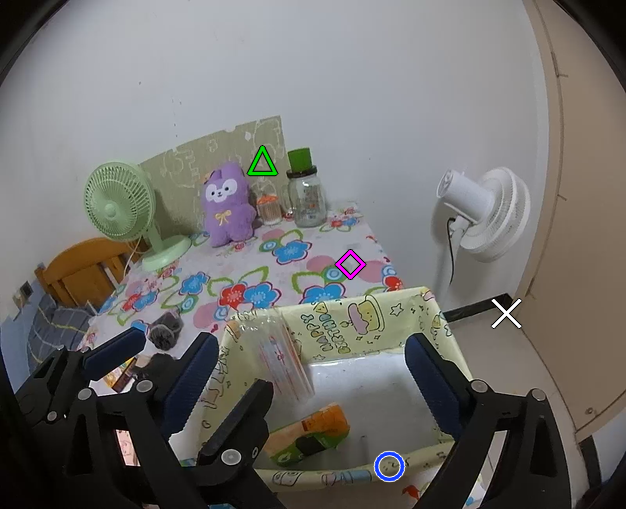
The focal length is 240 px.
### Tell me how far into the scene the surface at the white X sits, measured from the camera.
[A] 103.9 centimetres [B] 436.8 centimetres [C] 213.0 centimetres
[A] 103.9 centimetres

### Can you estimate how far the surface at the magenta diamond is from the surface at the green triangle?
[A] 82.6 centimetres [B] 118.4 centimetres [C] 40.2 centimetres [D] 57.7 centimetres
[C] 40.2 centimetres

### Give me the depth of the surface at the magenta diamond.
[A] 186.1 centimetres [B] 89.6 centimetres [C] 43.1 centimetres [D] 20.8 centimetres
[C] 43.1 centimetres

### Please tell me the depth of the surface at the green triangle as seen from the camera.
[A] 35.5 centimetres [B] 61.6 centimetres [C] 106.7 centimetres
[B] 61.6 centimetres

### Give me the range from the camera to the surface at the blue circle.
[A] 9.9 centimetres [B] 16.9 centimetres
[A] 9.9 centimetres

